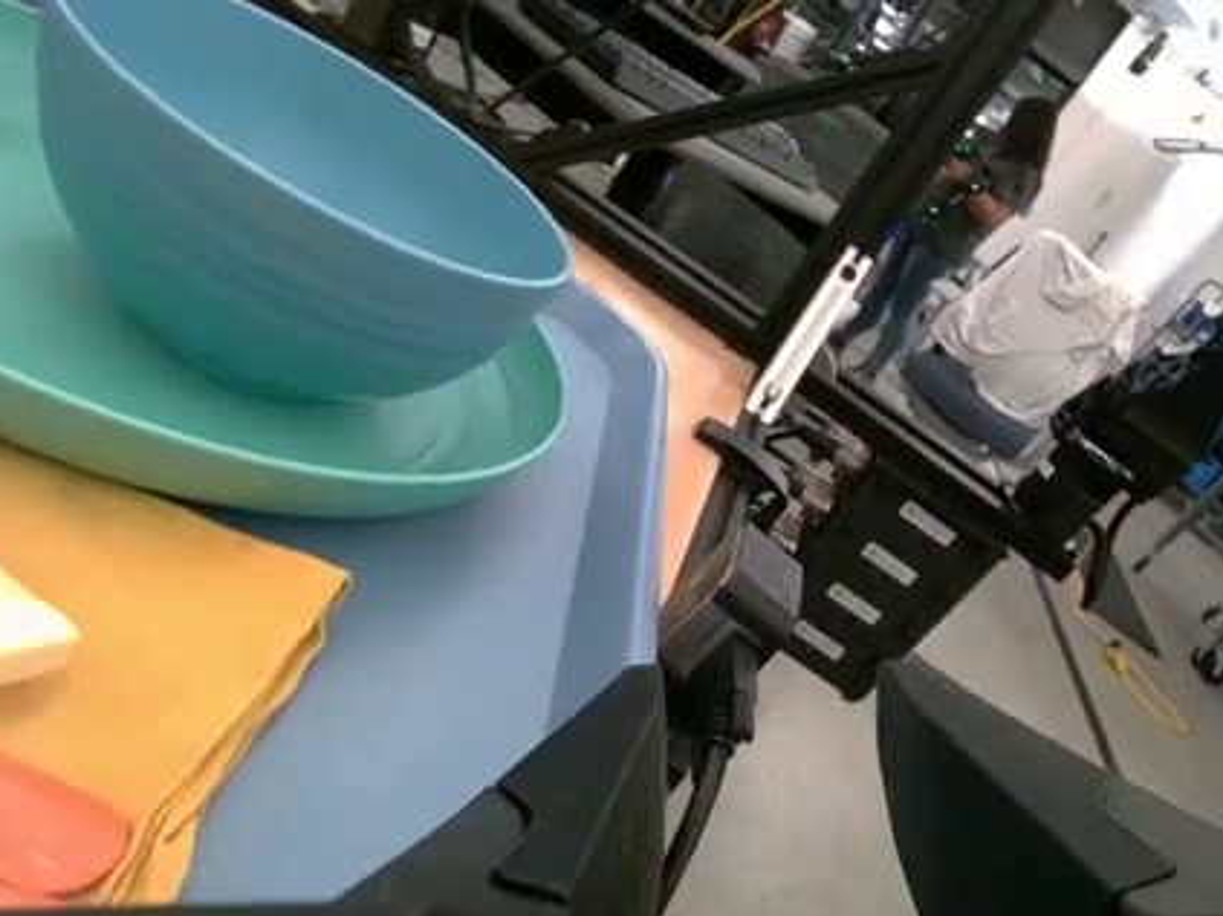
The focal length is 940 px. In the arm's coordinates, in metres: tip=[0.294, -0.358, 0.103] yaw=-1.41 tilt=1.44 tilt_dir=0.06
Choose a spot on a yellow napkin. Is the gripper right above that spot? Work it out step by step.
Yellow napkin: at (195, 605)
Going straight down, the gripper lands: below the image
Gap right in the image ≈ -0.064 m
Gap up in the image ≈ 0.077 m
Image right, in the arm's axes = (cos(yaw), sin(yaw)) = (cos(-1.41), sin(-1.41)) = (0.160, -0.987)
Image up, in the arm's axes = (-sin(yaw), cos(yaw)) = (0.987, 0.160)
Move = gap right · image right + gap up · image up = -0.064 · (0.160, -0.987) + 0.077 · (0.987, 0.160) = (0.066, 0.075) m
Goal = tip + move = (0.294, -0.358) + (0.066, 0.075) = (0.360, -0.283) m
Distance to move = √(0.066² + 0.075²) = 0.100 m
Lined up (within 0.02 m)? 0.100 ≥ 0.02, so no
